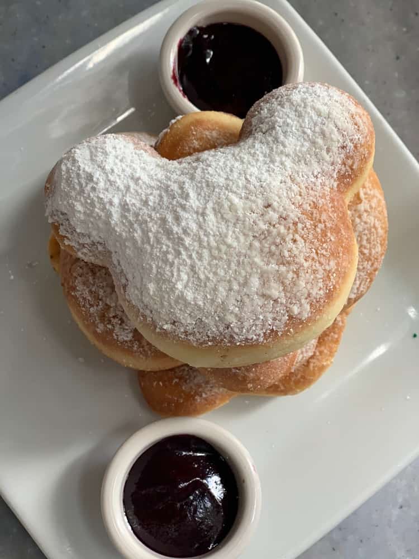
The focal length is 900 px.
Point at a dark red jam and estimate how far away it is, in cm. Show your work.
Location: (226, 67)
Endpoints: (178, 64), (281, 72)
Apparent size = √((281 - 178)² + (72 - 64)²) = 103 px
Actual size ≈ 4.6 cm
Depth = focal length × actual size / apparent size = 900 × 4.6 / 103 = 40.2 cm
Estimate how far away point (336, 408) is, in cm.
40.4
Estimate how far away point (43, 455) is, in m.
0.389
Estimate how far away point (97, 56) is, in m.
0.410
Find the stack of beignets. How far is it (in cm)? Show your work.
Location: (221, 245)
Endpoints: (76, 321), (372, 161)
Apparent size = √((372 - 76)² + (321 - 161)²) = 336 px
Actual size ≈ 12.1 cm
Depth = focal length × actual size / apparent size = 900 × 12.1 / 336 = 32.4 cm
